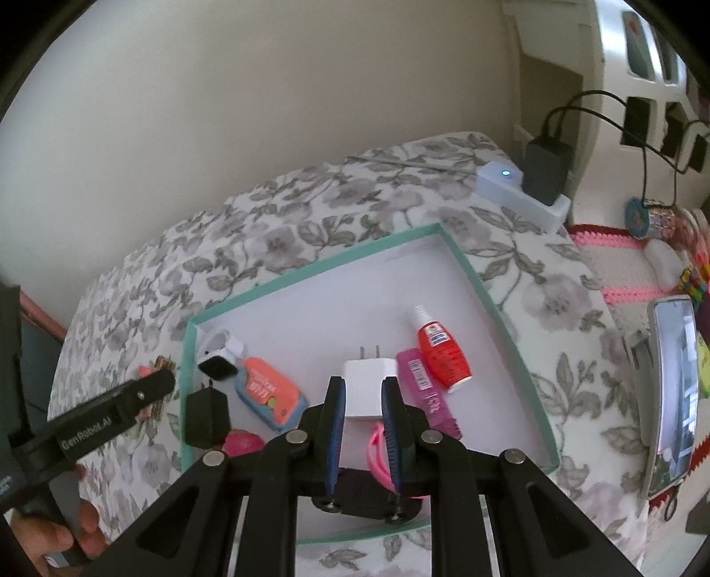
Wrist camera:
### Tell me the distance from the viewpoint to the spot at pixel (388, 84). (Unit: mm) Roughly is fine.
343 mm.

### Tell me the distance from the viewpoint to the spot at pixel (357, 339). (Unit: mm) Roughly is fine.
235 mm.

### Tell me the distance from the viewpoint to the spot at pixel (419, 255). (Unit: mm) Roughly is fine.
262 mm.

